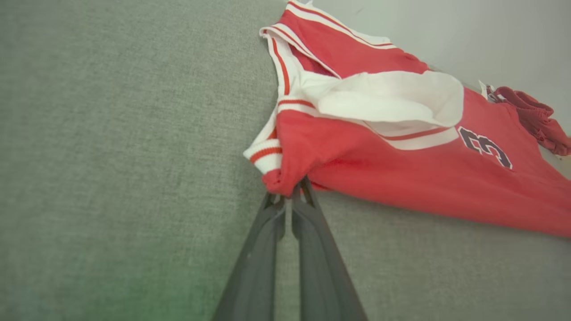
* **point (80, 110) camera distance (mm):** 105
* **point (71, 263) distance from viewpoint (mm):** 78
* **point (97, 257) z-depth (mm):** 82
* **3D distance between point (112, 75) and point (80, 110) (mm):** 30
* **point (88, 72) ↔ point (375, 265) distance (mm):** 198
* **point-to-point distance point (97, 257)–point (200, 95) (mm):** 101
